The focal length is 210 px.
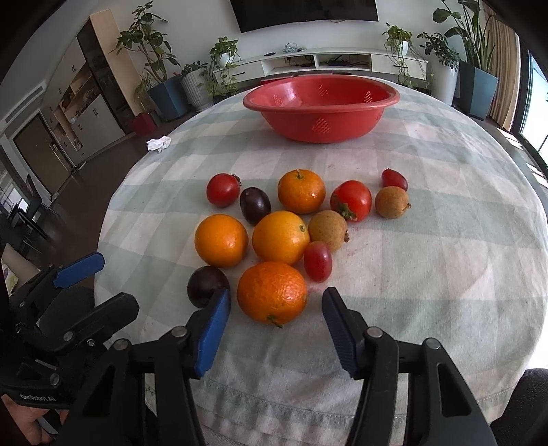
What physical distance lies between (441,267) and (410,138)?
180mm

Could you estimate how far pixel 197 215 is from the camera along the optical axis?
0.645 feet

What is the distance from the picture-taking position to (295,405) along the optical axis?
8.8 centimetres

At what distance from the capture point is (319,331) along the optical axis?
114 millimetres

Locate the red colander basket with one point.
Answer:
[322, 102]

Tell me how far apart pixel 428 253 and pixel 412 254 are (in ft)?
0.04

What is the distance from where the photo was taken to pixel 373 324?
108 mm

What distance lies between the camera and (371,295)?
0.12m

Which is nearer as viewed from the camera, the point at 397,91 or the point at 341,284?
the point at 341,284

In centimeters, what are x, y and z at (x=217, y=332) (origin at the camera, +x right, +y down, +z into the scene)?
(-2.8, 4.6, 9.3)

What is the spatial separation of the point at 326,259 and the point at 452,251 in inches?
4.17

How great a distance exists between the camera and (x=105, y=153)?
2600 mm

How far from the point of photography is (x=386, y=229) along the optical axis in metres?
0.14

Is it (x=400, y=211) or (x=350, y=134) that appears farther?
(x=350, y=134)

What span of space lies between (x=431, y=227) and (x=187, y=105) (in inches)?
108.00

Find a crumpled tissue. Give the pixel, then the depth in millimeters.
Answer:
(158, 143), 314 millimeters

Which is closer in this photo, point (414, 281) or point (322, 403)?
point (322, 403)

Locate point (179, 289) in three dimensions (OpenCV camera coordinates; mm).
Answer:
(-76, 40, 152)

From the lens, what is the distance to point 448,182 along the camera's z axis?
154 mm
